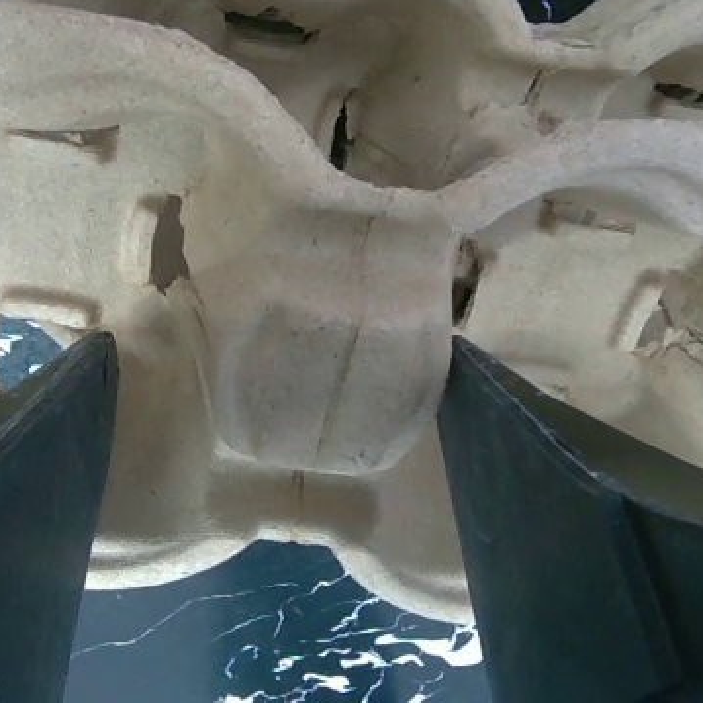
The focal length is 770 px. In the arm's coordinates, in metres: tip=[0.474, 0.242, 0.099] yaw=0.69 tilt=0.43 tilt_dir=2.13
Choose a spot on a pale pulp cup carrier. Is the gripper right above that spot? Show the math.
Pale pulp cup carrier: pixel (314, 253)
Spot straight below the gripper: (272, 341)
Gap right in the image ≈ 0.005 m
Gap up in the image ≈ 0.031 m
Image right, in the arm's axes = (cos(yaw), sin(yaw)) = (cos(0.69), sin(0.69)) = (0.771, 0.637)
Image up, in the arm's axes = (-sin(yaw), cos(yaw)) = (-0.637, 0.771)
Move = gap right × image right + gap up × image up = 0.005 × (0.771, 0.637) + 0.031 × (-0.637, 0.771) = (-0.016, 0.027) m
New position = tip + move = (0.474, 0.242) + (-0.016, 0.027) = (0.458, 0.269) m
Distance to move = √((-0.016)² + 0.027²) = 0.031 m
Lined up (within 0.02 m)? 0.031 ≥ 0.02, so no
